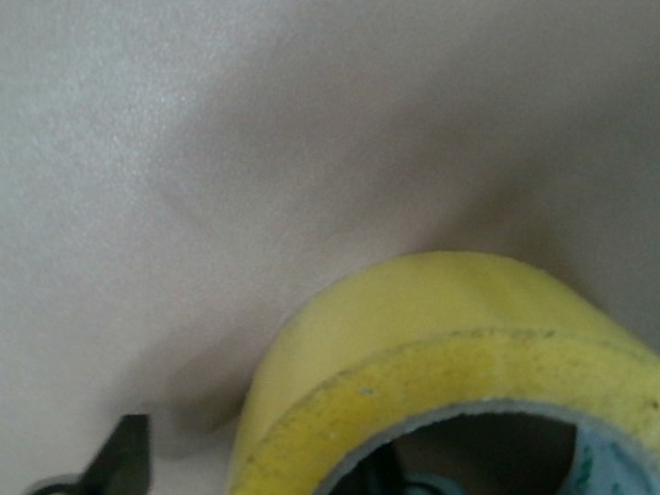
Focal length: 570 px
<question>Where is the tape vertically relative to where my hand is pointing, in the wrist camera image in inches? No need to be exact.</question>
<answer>Up 2 inches</answer>
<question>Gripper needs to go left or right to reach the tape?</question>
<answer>Right</answer>
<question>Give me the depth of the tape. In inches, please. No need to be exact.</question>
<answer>4 inches</answer>
